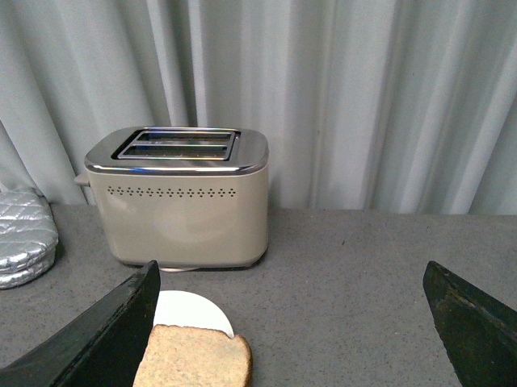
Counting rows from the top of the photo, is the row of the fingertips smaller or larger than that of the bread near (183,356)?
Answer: smaller
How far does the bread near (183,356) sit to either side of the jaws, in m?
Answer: left: 0.092 m
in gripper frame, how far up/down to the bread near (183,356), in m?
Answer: down: 0.261 m
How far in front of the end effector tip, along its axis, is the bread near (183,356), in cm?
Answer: 14.2 cm
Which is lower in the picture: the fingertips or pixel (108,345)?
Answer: pixel (108,345)
